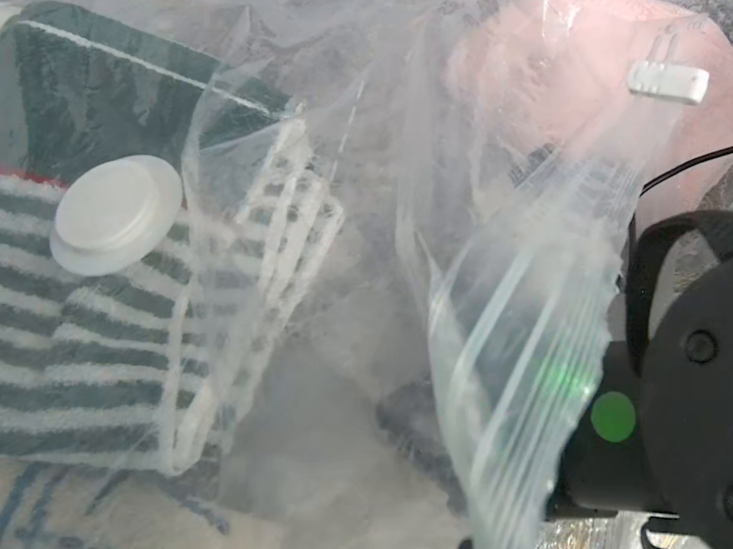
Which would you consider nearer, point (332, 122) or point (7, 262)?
point (7, 262)

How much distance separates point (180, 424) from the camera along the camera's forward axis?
29.7 cm

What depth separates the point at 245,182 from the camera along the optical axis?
33.9cm

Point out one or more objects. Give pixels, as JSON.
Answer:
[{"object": "white slider clip", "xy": [669, 82]}, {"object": "film", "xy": [544, 61]}]

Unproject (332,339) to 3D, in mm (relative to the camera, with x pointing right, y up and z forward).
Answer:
(-14, -32, 310)

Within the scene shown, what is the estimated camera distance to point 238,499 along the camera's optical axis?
287 mm

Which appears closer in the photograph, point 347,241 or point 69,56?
point 347,241

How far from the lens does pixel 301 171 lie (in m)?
0.344

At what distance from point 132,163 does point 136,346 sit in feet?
0.302

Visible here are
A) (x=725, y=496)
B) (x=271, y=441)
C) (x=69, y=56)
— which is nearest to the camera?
(x=725, y=496)

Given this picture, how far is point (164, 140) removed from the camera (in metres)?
0.348

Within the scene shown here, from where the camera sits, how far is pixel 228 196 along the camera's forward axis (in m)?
0.335

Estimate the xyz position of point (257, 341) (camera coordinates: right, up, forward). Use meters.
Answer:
(-0.051, -0.032, 0.310)

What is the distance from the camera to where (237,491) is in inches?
11.36

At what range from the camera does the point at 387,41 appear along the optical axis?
0.378m

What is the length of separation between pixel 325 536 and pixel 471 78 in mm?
268

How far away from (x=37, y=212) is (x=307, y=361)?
0.149 m

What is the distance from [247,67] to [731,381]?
1.114ft
